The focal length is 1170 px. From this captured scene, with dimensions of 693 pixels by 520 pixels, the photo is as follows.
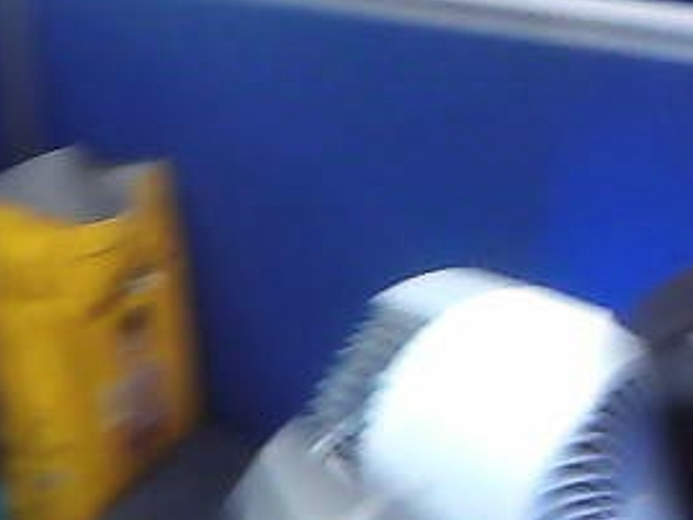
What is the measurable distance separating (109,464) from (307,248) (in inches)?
8.56

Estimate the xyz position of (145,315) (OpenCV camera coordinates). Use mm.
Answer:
(-148, 40, 852)

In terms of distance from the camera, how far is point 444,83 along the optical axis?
2.518ft

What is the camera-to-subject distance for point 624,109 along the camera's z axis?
0.732 metres

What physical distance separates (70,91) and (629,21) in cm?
40.6

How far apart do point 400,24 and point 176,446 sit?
36.6cm

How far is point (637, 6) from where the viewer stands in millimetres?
731

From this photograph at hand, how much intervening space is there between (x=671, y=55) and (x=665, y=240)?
11.4 cm

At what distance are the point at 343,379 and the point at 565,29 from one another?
0.880 ft

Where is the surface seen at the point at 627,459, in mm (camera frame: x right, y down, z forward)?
(131, 94, 562)

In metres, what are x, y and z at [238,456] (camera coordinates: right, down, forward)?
(-0.085, 0.155, 0.910)

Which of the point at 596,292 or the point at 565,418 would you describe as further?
the point at 596,292

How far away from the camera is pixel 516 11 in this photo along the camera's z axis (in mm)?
737

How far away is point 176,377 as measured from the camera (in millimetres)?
907

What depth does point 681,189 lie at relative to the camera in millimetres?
737

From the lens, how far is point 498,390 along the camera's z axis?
0.538 m

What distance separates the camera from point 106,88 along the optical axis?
86.8 cm

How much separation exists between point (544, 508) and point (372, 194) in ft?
1.112

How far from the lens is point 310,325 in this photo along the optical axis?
2.880 ft

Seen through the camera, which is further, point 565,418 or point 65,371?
point 65,371
